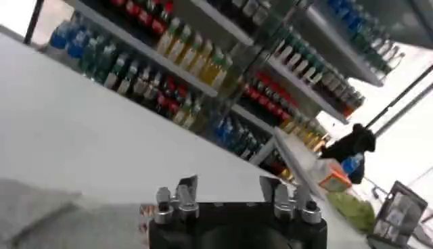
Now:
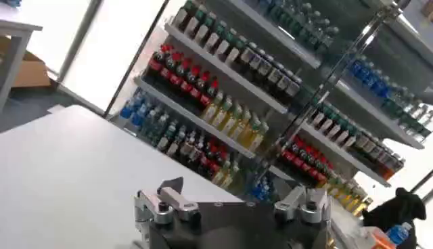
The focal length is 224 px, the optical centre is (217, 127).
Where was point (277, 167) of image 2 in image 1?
[240, 105]
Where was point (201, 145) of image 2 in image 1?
[157, 83]
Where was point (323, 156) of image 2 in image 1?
[288, 94]
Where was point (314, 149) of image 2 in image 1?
[279, 87]
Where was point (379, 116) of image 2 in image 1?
[348, 50]
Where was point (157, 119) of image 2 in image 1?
[100, 50]
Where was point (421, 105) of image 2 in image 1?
[387, 40]
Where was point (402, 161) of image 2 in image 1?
[362, 99]
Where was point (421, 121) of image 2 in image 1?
[385, 58]
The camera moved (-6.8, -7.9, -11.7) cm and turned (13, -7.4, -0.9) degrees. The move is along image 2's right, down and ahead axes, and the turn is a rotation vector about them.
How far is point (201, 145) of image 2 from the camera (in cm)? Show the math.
In image 1: (157, 83)
Lens distortion: small
With the camera's turn undone = (157, 83) rotated by (-13, 7.4, 0.9) degrees = (188, 134)
Shift in x = 188 - 201 = -13 px
Pixels from centre = 188 - 217 = -29 px
Depth = (focal length * move right - pixels from centre * move ahead) / shift = (224 * (-6.8) - (-29) * (-11.7)) / (-13) = (-1523.2 - 339.3) / (-13) = -1862.5 / (-13) = 143.3 cm
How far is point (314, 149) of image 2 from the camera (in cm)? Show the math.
In image 1: (279, 87)
Lens distortion: small
With the camera's turn undone = (279, 87) rotated by (-13, 7.4, 0.9) degrees = (311, 139)
Shift in y = 139 - 149 = -10 px
Pixels from centre = 139 - 127 = 12 px
Depth = (focal length * move down - pixels from centre * move ahead) / shift = (224 * (-7.9) - 12 * (-11.7)) / (-10) = (-1769.6 - (-140.4)) / (-10) = -1629.2 / (-10) = 162.9 cm
